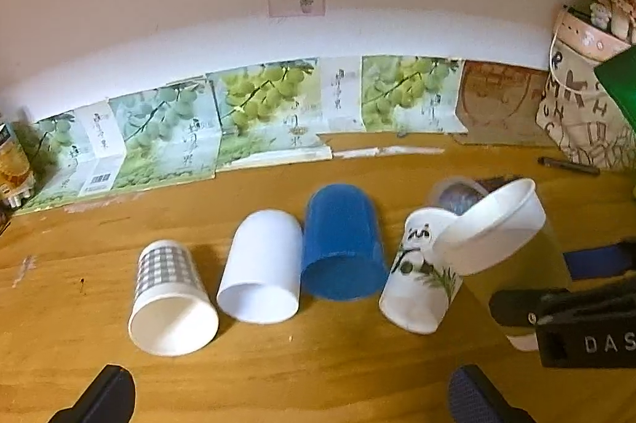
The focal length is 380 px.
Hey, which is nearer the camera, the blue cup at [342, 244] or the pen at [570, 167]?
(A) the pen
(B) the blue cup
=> B
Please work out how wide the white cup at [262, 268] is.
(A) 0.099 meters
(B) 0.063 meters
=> B
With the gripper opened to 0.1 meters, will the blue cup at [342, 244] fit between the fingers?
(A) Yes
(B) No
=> A
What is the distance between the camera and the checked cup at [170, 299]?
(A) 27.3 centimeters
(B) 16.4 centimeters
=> A
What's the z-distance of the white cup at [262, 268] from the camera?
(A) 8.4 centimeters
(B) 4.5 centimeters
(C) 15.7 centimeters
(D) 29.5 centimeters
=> D
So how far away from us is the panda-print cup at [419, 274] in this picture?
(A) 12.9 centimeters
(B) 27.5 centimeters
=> B
